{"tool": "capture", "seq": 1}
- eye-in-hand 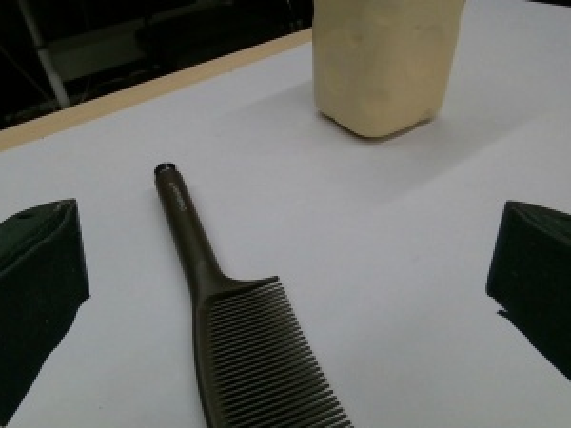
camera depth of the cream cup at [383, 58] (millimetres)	270
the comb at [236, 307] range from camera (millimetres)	199
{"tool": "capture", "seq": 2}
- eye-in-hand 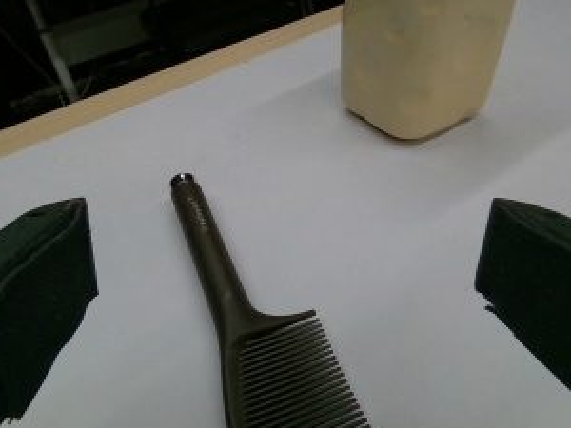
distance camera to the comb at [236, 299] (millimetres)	189
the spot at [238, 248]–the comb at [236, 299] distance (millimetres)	43
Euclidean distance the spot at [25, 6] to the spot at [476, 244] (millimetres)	1644
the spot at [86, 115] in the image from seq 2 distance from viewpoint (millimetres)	397
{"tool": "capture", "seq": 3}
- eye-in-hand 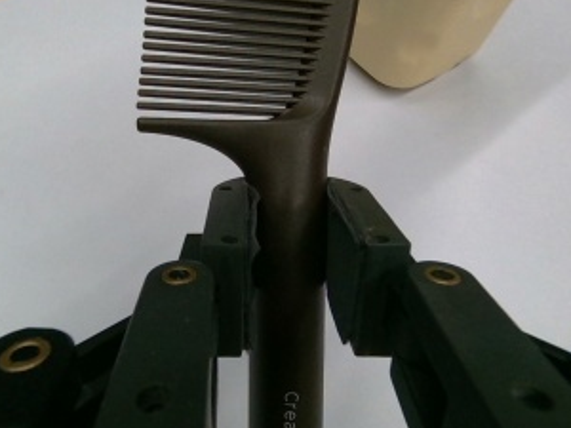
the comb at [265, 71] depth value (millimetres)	96
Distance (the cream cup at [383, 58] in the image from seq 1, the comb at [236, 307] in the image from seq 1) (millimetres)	183
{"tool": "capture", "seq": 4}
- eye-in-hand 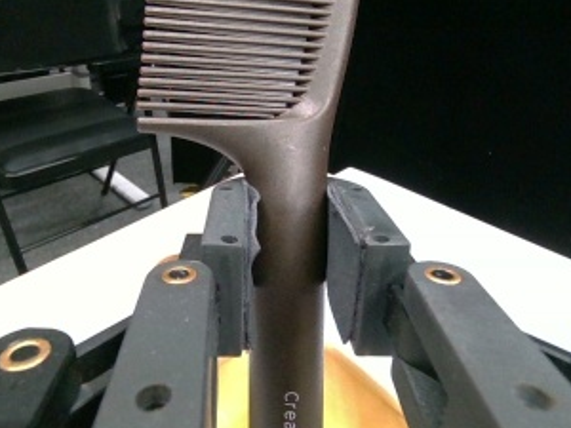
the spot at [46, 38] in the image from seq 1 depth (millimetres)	1386
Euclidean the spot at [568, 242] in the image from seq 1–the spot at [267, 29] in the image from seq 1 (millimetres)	1267
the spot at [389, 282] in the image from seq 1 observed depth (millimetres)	214
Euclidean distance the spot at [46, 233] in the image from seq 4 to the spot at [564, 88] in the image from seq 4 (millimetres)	1443
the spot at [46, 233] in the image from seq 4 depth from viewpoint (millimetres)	1307
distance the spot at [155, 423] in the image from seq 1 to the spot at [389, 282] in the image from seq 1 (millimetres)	127
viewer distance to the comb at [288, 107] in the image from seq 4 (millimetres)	99
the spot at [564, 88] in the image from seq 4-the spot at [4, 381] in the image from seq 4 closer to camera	spot at [4, 381] in the image from seq 4
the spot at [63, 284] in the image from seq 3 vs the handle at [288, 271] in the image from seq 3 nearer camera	handle at [288, 271] in the image from seq 3
